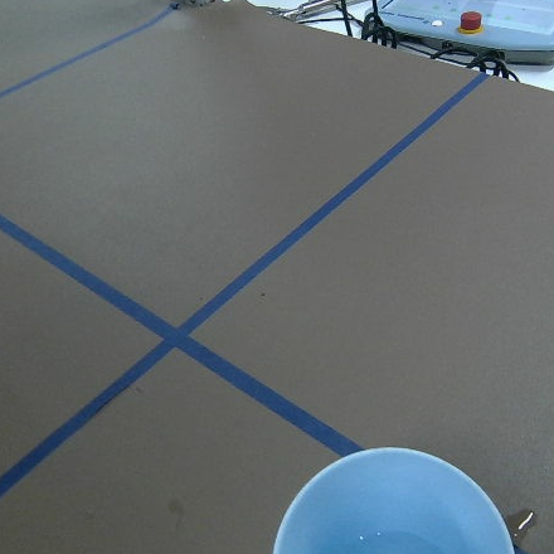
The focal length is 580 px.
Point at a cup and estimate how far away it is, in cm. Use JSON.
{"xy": [389, 516], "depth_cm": 24.1}
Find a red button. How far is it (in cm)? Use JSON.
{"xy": [471, 19], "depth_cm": 78.0}
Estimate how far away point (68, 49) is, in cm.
65.6
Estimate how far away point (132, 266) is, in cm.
40.6
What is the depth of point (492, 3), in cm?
85.1
